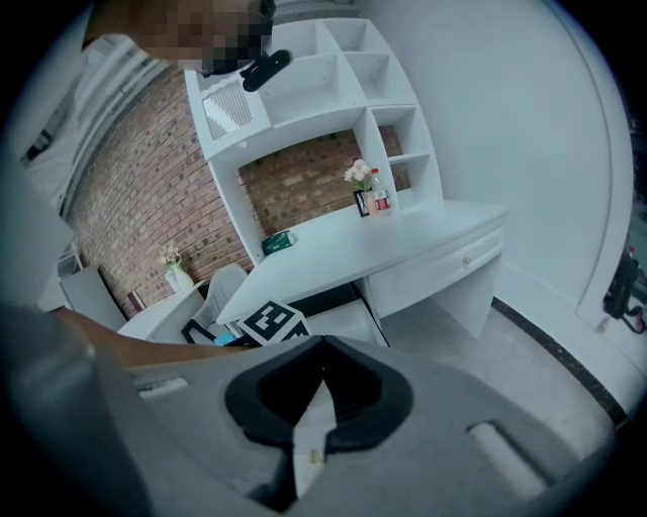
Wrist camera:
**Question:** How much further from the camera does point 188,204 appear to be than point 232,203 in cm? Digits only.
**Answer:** 17.8

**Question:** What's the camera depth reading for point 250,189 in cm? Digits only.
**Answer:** 82.2

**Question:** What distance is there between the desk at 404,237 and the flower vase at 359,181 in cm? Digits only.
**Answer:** 41.6

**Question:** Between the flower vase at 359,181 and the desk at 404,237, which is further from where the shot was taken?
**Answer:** flower vase

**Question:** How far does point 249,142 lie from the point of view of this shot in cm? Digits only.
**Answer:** 51.5

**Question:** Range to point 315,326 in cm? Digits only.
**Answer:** 43.0

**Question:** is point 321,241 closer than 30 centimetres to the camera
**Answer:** No

